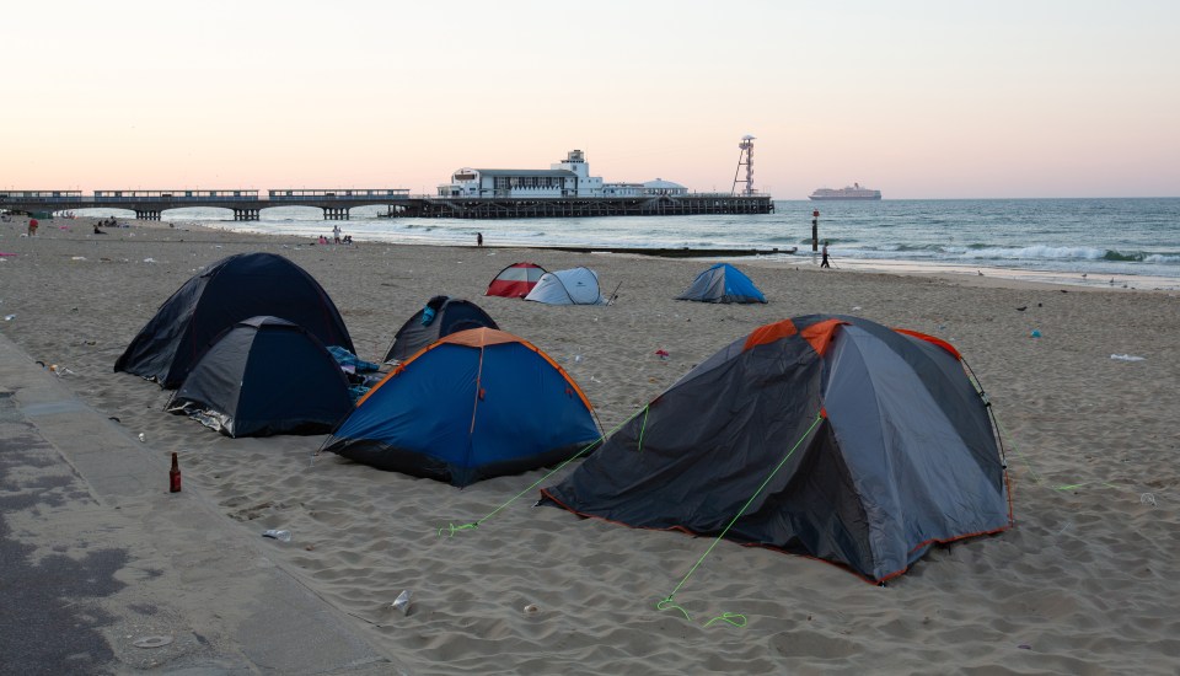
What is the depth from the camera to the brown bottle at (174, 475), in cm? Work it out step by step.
Edge pixels: (174, 452), (175, 493)
True size across the line of sight ≈ 30.9 cm
Apparent size = √((175 − 174)² + (493 − 452)²) = 41 px
Focal length ≈ 940 px
Depth = focal length × true size / apparent size = 940 × 30.9 / 41 = 708.4 cm
